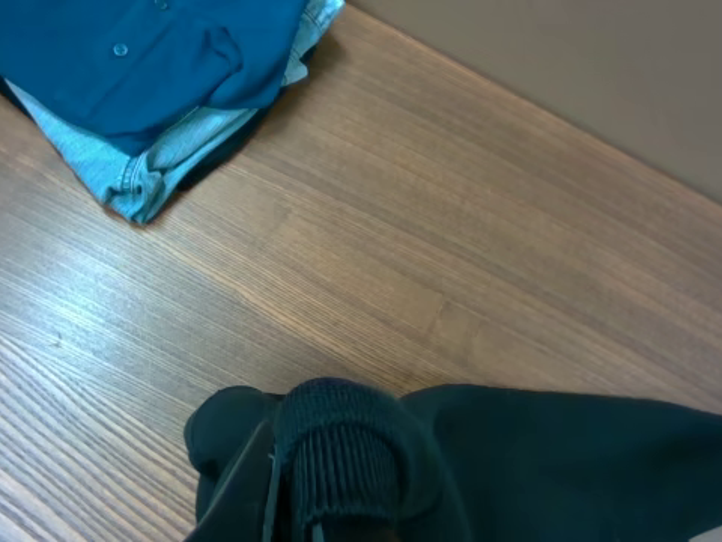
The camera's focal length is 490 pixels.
Prompt: How far the fingers are from the bunched ribbed cuff at pixel <334, 450>?
Response: 20 mm

